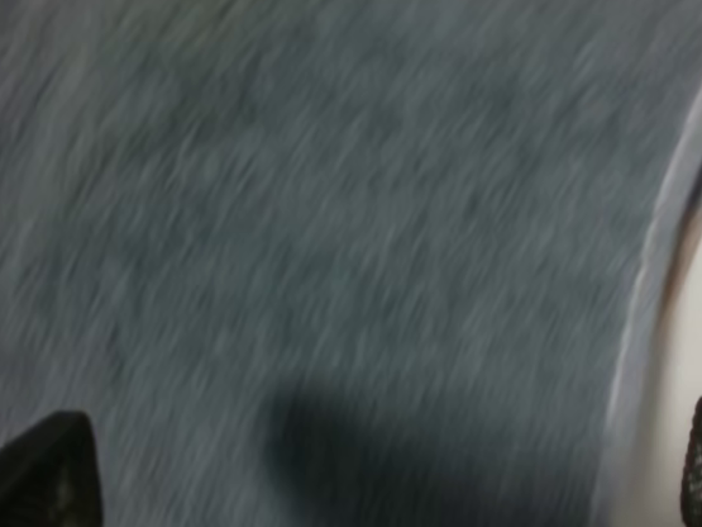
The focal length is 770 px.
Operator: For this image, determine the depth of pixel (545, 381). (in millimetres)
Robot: 159 millimetres
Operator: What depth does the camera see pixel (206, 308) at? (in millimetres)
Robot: 163 millimetres
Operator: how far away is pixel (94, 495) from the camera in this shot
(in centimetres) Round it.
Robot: 12 centimetres
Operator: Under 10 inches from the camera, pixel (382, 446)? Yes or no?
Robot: Yes
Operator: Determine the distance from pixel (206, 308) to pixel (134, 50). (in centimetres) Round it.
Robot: 5 centimetres
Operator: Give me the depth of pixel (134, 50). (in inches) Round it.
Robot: 6 inches
